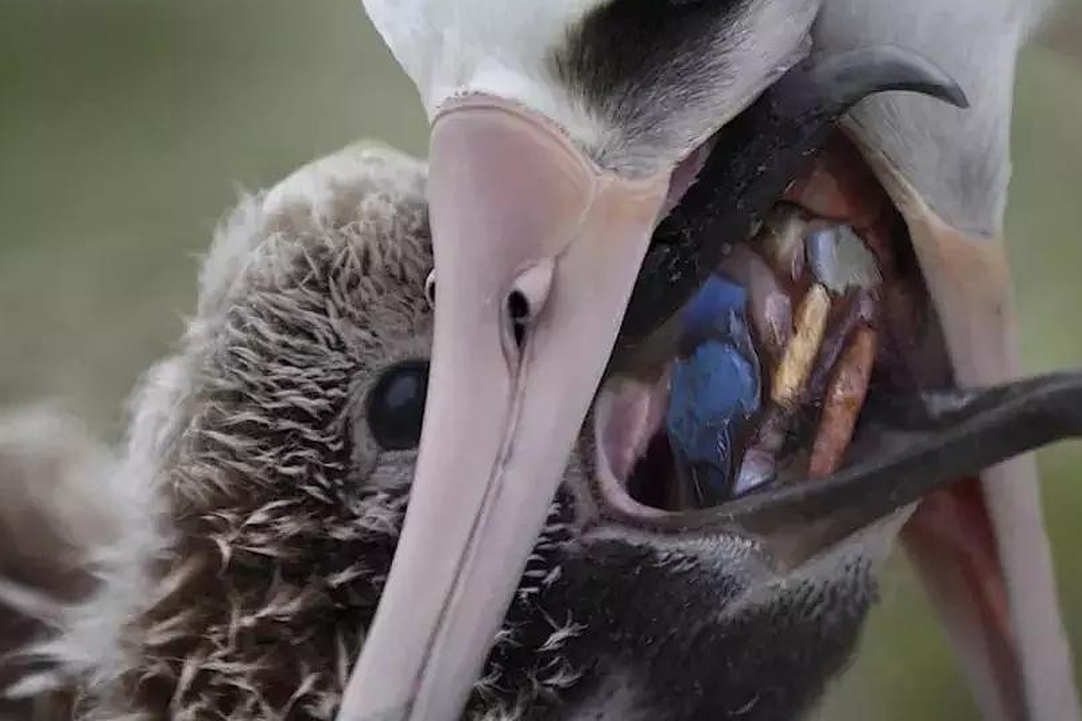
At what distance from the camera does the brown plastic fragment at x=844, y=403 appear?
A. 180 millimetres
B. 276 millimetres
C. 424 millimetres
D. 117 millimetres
C

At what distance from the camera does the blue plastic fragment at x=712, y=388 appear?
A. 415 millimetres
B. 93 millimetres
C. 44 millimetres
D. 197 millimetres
A

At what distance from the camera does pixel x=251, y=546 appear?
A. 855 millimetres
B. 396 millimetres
B

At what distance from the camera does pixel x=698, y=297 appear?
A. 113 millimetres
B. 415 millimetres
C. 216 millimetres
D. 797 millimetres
B

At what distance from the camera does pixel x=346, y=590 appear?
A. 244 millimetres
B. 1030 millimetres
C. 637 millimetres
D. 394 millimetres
D

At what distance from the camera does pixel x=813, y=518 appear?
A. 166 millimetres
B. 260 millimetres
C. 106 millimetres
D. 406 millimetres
D

